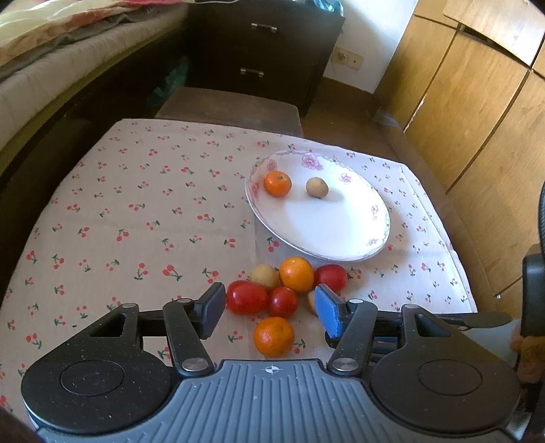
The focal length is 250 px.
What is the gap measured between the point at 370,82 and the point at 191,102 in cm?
124.2

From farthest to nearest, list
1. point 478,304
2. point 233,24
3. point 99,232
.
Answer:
point 233,24 > point 478,304 > point 99,232

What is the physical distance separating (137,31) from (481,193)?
3.394ft

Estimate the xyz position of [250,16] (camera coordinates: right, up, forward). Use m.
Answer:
(-0.076, 0.763, 0.667)

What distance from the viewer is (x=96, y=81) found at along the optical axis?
302 mm

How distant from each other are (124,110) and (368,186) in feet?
1.645

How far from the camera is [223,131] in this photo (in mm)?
394

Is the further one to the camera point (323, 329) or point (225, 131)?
point (225, 131)

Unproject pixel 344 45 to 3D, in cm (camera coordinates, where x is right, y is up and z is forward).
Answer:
(38.9, 99.7, 106.6)

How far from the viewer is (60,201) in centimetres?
22.5

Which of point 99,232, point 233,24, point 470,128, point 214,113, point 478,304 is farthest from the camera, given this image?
point 233,24

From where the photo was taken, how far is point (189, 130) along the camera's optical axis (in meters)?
0.377

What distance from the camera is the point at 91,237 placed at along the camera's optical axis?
0.214 m

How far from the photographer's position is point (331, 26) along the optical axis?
2.301 ft

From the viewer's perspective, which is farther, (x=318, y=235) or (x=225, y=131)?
(x=225, y=131)

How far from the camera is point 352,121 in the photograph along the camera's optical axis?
1.182 metres

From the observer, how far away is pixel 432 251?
32.6 cm

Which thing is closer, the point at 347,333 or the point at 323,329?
the point at 347,333

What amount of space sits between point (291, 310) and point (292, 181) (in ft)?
0.605

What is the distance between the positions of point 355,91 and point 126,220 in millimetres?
1433

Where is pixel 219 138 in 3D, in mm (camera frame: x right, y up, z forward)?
(-82, 147, 381)

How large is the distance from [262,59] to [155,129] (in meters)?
0.685

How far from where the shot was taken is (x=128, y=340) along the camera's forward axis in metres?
0.066
